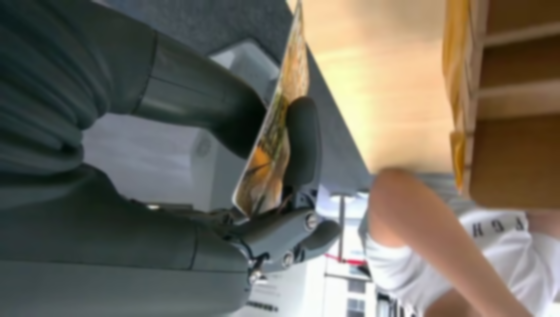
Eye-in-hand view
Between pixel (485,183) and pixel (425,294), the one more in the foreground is pixel (485,183).
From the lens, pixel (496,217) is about 612 mm away.
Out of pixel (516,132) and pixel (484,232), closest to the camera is pixel (516,132).
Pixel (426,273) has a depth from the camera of 607 mm.
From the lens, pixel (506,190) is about 170 mm away.
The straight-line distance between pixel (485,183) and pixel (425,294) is 535 mm.
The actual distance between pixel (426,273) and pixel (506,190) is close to 520 mm.
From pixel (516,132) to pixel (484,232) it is 545 mm.
